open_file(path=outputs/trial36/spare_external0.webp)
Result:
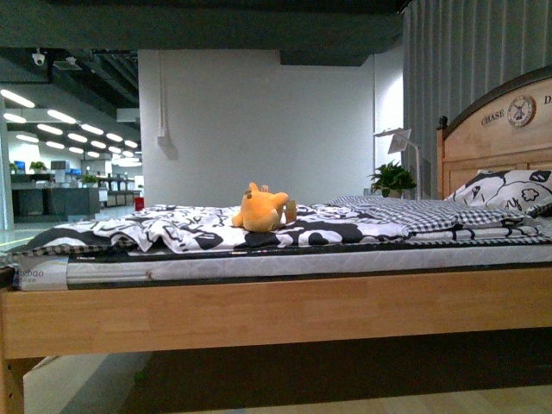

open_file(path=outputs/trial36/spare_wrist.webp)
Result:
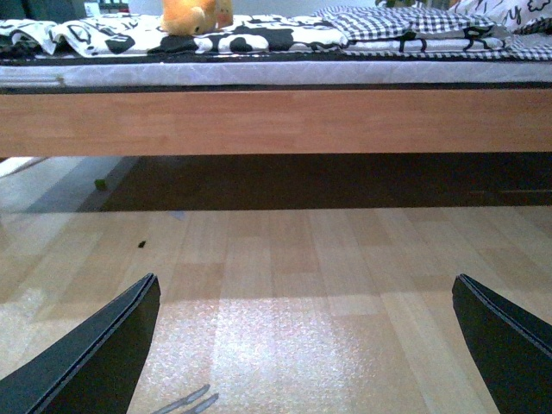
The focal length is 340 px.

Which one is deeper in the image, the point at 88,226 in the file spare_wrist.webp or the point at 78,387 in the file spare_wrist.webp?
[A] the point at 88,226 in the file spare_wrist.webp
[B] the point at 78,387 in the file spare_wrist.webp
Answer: A
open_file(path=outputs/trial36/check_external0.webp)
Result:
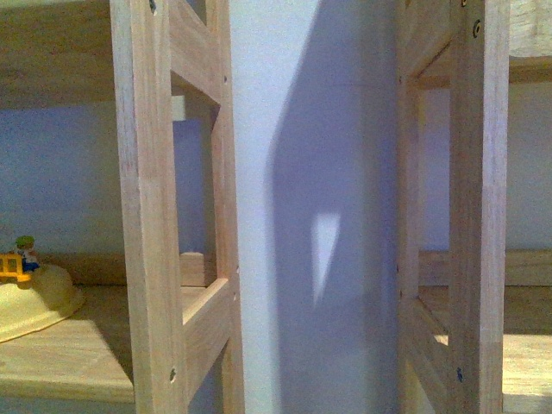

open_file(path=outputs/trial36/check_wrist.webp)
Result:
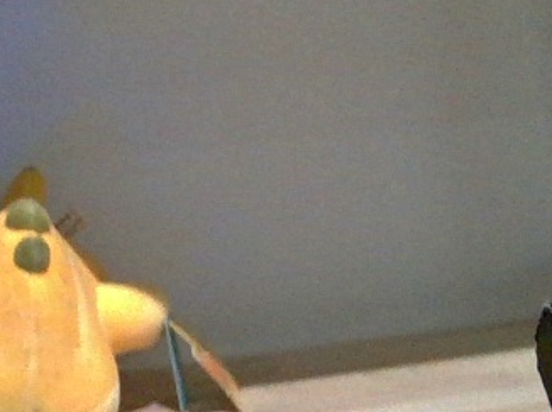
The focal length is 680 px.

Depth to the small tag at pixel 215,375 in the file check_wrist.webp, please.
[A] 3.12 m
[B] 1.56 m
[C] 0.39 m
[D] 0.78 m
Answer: C
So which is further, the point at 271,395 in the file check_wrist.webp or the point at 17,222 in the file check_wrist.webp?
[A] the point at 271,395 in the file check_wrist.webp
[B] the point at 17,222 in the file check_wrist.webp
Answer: A
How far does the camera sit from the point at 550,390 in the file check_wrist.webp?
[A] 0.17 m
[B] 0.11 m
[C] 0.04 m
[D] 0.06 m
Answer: B
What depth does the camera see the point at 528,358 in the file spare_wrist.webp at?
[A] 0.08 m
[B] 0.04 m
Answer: A
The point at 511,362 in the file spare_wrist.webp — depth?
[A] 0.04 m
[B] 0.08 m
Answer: B
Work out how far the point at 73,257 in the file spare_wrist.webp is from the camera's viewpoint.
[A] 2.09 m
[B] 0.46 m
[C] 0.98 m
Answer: C
